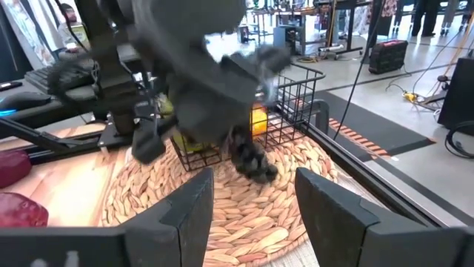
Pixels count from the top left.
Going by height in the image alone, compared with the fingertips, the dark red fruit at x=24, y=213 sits lower.
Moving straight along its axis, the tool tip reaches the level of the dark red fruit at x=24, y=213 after 0.151m.
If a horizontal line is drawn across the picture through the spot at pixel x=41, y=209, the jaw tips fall above it.
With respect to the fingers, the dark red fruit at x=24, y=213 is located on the left.
